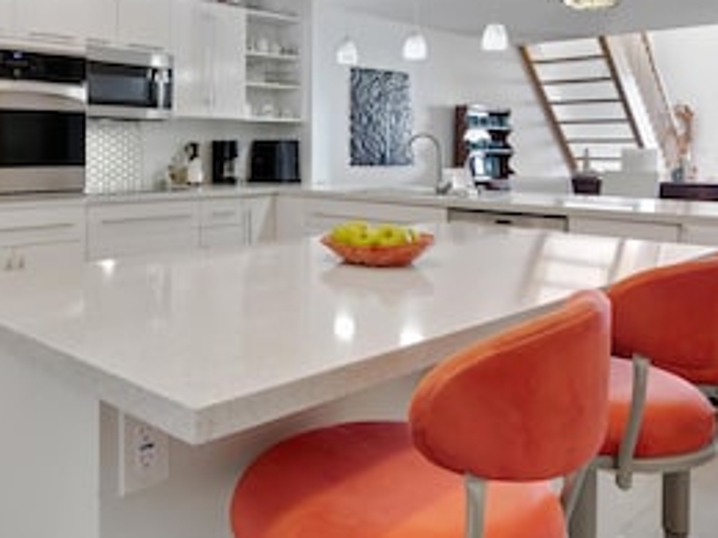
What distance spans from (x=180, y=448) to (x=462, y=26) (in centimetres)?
652

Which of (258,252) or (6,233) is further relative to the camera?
(6,233)

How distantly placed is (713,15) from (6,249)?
653 centimetres

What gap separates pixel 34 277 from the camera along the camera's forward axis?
1.55m

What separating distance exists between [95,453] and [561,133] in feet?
30.3

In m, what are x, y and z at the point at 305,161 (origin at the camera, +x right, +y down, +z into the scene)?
(-0.44, -0.83, 5.25)

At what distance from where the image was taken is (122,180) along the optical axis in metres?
4.36

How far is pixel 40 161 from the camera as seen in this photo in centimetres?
334

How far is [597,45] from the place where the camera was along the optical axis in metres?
8.38

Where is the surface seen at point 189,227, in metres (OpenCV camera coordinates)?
(-1.06, -0.26, 4.18)

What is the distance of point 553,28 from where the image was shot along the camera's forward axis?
23.7 feet

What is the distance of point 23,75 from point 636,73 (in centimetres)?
826

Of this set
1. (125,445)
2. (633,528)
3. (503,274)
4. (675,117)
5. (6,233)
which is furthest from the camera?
(675,117)

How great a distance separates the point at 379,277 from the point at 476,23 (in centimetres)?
574

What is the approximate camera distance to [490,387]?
86 cm

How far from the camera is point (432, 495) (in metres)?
1.05

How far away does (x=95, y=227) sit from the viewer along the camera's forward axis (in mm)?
3624

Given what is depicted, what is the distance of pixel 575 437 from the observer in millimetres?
971

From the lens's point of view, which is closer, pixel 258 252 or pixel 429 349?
pixel 429 349

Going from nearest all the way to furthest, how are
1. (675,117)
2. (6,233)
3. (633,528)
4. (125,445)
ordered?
(125,445), (633,528), (6,233), (675,117)

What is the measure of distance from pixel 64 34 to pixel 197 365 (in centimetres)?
308

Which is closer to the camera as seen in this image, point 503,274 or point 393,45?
point 503,274

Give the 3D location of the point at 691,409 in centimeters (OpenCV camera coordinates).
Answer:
(61, 25, 157)
